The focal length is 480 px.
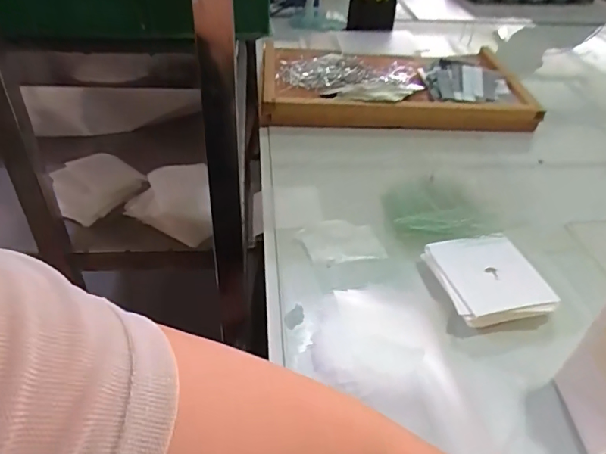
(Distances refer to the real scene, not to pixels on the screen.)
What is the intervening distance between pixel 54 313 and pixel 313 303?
13.46 inches

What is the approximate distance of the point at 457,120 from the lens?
2.608 feet

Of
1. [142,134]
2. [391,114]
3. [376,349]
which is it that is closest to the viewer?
[376,349]

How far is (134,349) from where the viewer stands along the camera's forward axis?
17.7cm

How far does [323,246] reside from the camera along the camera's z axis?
581 mm

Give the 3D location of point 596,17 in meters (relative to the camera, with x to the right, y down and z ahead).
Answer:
(0.972, -0.693, 1.580)

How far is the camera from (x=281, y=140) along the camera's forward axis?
0.760m

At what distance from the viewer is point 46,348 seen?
0.516 feet

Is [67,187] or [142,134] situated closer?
[67,187]

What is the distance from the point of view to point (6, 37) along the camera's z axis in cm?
50.0

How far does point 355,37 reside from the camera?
1.100 m

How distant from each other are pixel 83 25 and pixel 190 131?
265mm

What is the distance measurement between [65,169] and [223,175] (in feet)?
0.794

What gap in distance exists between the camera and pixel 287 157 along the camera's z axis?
77.8cm

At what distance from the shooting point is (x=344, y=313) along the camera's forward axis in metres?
0.469

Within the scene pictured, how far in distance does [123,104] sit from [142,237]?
27.9 centimetres

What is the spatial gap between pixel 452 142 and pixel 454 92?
0.083 meters

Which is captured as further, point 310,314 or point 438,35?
point 438,35

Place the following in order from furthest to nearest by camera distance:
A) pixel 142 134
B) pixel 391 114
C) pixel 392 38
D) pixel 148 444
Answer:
pixel 392 38 → pixel 142 134 → pixel 391 114 → pixel 148 444

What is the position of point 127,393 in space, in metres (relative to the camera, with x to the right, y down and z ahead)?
(-0.061, 0.058, 0.165)

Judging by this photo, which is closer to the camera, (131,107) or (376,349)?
(376,349)

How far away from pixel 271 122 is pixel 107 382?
649mm

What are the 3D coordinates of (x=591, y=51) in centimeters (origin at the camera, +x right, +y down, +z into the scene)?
(124.5, -75.9, 205.7)
